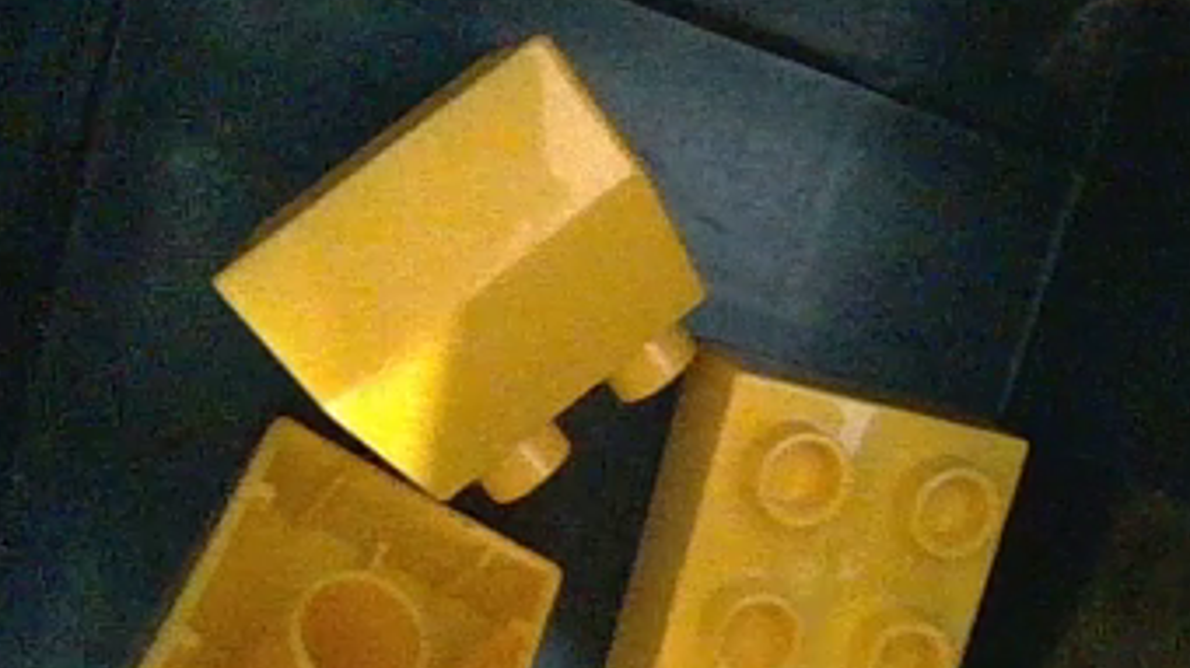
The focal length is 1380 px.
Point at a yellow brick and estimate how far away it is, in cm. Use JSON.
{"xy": [281, 631], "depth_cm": 12.7}
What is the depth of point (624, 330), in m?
0.132
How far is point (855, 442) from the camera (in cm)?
13.5
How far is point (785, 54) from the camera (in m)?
0.142
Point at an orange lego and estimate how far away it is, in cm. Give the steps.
Pixel: (824, 526)
Edges: (637, 559), (960, 652)
Size in the image = √((960 − 637)² + (652 − 559)²) = 336 px
Physical size ≈ 3.5 cm
Depth = focal length × physical size ÷ size in the image = 1380 × 3.5 ÷ 336 = 14.4 cm
